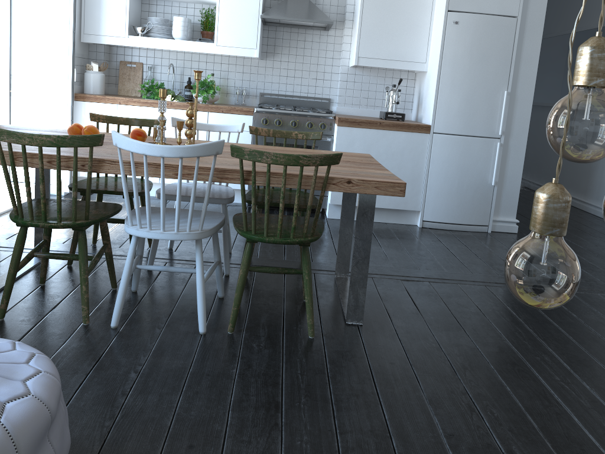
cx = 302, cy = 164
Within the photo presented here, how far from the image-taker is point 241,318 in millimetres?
2418

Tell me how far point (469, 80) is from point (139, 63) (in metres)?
3.04

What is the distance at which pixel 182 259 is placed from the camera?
10.3ft

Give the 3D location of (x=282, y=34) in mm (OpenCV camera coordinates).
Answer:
(-197, -1257, 5021)

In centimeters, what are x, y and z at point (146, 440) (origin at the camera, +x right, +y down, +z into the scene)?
(-46, 82, 155)

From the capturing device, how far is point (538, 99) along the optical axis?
717 cm

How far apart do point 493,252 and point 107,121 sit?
286 cm

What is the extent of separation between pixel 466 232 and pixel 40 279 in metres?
3.28

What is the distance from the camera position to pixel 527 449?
65.0 inches

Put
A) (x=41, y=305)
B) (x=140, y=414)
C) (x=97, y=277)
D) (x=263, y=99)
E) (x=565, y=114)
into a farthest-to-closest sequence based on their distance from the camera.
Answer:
(x=263, y=99) → (x=97, y=277) → (x=41, y=305) → (x=140, y=414) → (x=565, y=114)

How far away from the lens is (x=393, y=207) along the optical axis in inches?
174

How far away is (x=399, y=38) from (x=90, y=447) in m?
3.88

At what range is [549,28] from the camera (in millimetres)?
7057

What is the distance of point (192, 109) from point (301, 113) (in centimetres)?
183

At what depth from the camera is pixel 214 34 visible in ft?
15.2

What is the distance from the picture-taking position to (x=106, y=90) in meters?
4.99

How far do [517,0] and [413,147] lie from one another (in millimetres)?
1440

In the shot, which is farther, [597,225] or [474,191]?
[597,225]

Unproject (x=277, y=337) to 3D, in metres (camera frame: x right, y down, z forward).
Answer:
(-0.11, 0.75, 2.27)

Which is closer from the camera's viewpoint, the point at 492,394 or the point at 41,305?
the point at 492,394

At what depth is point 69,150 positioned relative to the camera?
7.66 ft

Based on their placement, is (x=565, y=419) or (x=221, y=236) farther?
(x=221, y=236)

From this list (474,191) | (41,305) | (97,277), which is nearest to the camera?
(41,305)
